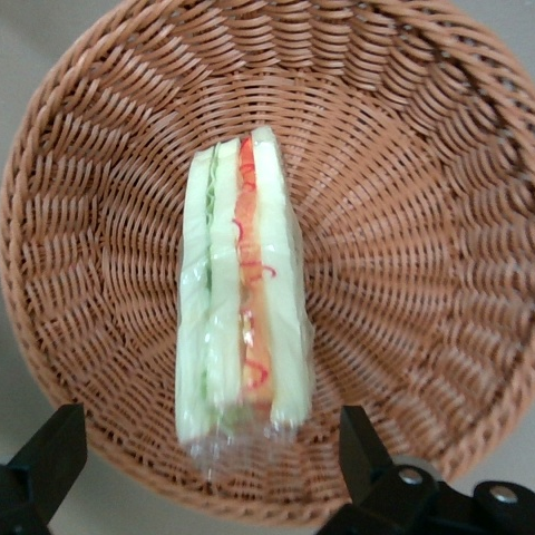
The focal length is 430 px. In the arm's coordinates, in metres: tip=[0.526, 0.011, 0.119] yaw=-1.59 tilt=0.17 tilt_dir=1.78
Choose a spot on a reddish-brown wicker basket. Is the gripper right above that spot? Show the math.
Reddish-brown wicker basket: pixel (431, 186)
Spot straight below the gripper: (216, 411)
Offset right in the picture ≈ 0.097 m
Offset up in the picture ≈ 0.082 m
Picture right, in the arm's axes = (cos(yaw), sin(yaw)) = (cos(-1.59), sin(-1.59)) = (-0.019, -1.000)
Picture up, in the arm's axes = (-sin(yaw), cos(yaw)) = (1.000, -0.019)
Move = offset right × picture right + offset up × picture up = 0.097 × (-0.019, -1.000) + 0.082 × (1.000, -0.019) = (0.080, -0.099) m
Goal = tip + move = (0.526, 0.011) + (0.080, -0.099) = (0.606, -0.088) m
Distance to move = √(0.080² + (-0.099)²) = 0.127 m
Lined up (within 0.02 m)? 0.127 ≥ 0.02, so no
